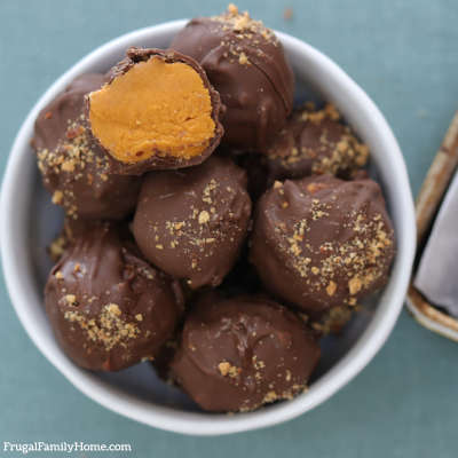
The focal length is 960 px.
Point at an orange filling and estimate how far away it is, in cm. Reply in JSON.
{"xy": [154, 112], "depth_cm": 22.2}
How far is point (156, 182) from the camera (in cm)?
23.2
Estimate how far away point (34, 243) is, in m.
0.264
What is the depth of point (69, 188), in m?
0.241
